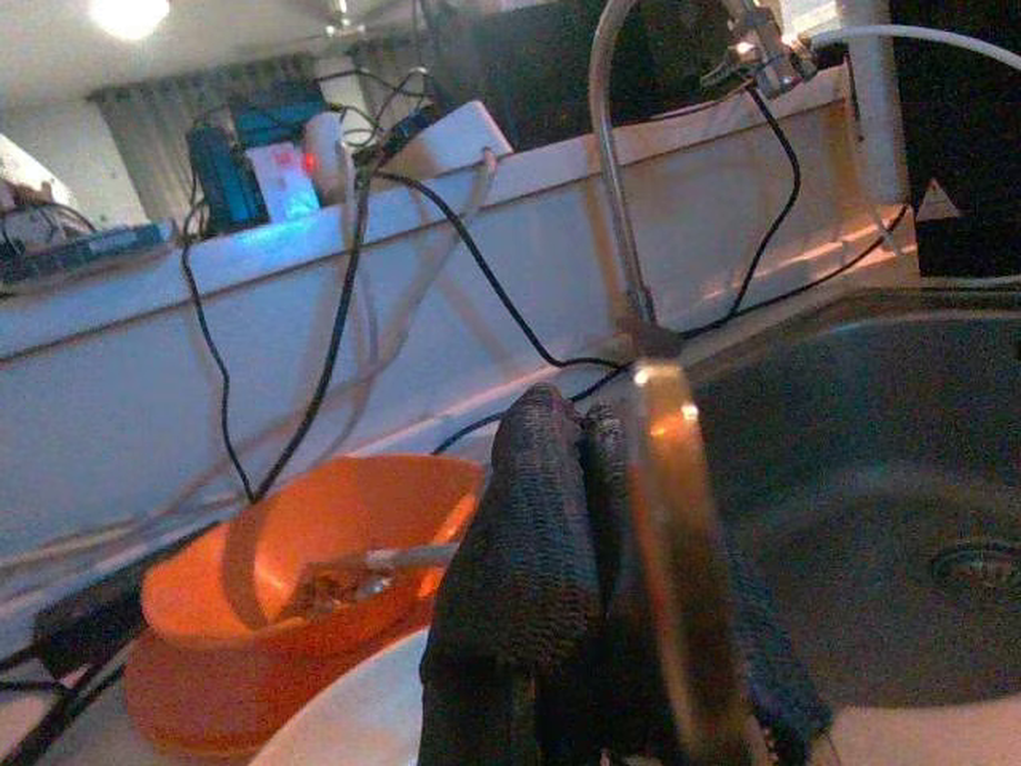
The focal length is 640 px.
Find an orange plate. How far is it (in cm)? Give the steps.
Location: (214, 597)
Edge pixels: (187, 647), (480, 469)
Size in the image = sqrt((480 - 187)**2 + (647 - 469)**2) = 343 px
Actual size ~ 18.0 cm
Distance = focal length * actual size / size in the image = 640 * 18.0 / 343 = 33.6 cm
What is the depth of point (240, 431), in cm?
48.9
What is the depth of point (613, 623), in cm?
6.1
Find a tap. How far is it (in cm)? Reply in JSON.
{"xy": [782, 64], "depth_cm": 38.6}
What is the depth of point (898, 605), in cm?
51.4
